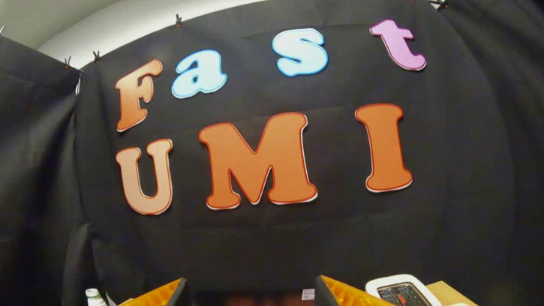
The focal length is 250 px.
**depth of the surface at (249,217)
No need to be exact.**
Around 27 in

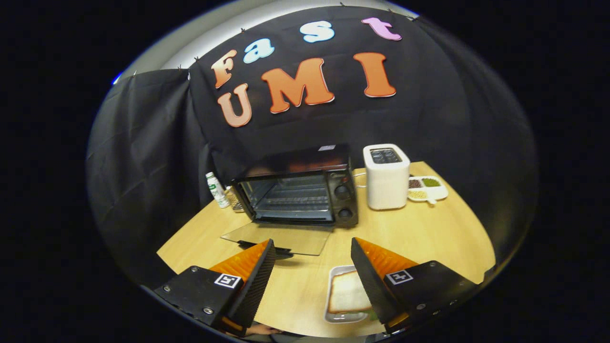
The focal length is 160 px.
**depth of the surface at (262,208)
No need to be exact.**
Around 19 in

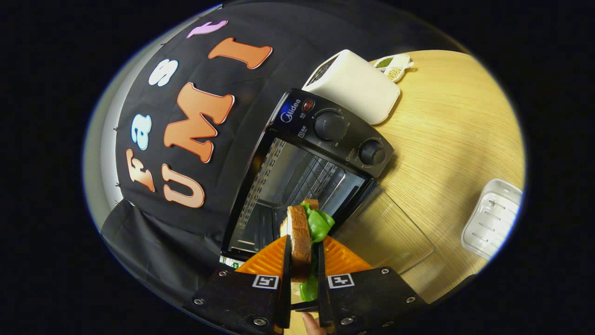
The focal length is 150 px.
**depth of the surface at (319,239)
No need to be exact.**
Around 4 in

